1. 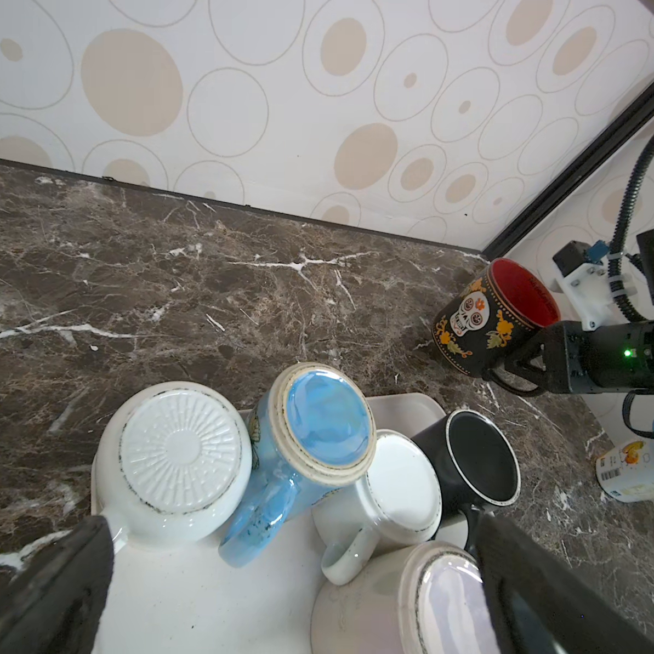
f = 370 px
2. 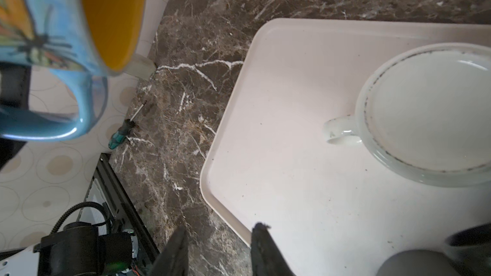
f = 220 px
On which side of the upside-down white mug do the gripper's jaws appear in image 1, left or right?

right

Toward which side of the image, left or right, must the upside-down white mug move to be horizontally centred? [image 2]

left

